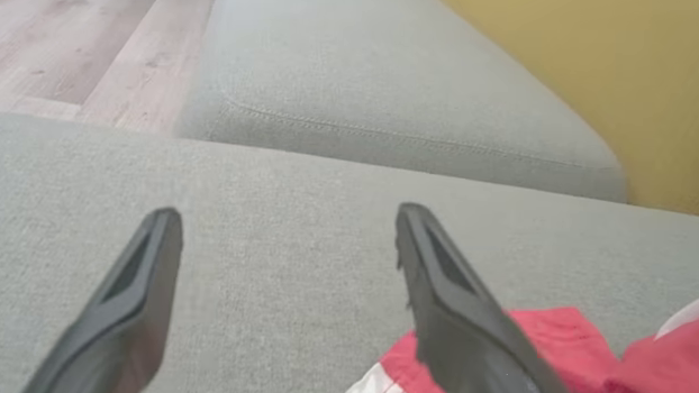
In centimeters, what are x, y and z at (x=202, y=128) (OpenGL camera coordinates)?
(-16.9, 7.8, -61.8)

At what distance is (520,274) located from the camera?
0.363 meters

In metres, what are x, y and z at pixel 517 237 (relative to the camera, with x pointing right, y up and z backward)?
(0.119, -0.029, -0.409)

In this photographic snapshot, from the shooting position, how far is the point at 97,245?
0.289m

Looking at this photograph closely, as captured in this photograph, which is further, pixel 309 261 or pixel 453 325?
pixel 309 261

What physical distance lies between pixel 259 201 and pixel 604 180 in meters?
0.523

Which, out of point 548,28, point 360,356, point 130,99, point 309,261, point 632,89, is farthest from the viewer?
point 130,99

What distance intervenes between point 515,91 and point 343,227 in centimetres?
52.6

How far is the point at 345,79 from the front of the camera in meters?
0.674

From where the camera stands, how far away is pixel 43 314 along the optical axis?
241 millimetres

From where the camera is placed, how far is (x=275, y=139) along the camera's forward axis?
1.975 ft

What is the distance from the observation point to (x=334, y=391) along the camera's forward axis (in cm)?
24.8

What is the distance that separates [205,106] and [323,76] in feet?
0.483

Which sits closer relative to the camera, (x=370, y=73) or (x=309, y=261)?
(x=309, y=261)

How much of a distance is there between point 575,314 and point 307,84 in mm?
427

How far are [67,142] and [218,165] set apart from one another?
0.378 feet

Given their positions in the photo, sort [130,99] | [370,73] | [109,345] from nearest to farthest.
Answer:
[109,345]
[370,73]
[130,99]

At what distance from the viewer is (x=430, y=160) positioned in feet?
2.124

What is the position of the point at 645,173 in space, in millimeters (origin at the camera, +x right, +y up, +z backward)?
(388, 31, -765)

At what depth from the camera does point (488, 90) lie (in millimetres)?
761

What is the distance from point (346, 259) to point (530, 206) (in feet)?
0.676

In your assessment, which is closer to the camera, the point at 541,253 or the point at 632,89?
the point at 541,253

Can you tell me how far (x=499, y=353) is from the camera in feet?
0.245
